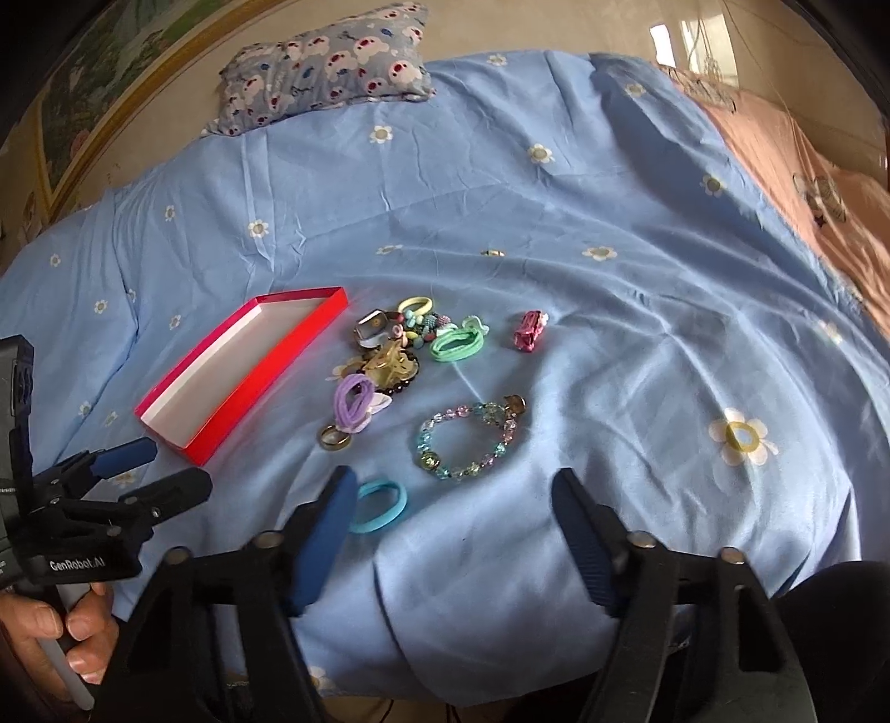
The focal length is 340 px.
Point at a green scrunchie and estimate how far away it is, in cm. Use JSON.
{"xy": [459, 345], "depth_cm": 28.8}
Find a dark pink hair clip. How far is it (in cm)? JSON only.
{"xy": [533, 322], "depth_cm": 28.8}
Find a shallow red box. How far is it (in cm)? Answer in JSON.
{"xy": [199, 402], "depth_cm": 33.6}
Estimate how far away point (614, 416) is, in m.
0.19
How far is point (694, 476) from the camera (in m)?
0.15
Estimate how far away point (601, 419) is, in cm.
19.5
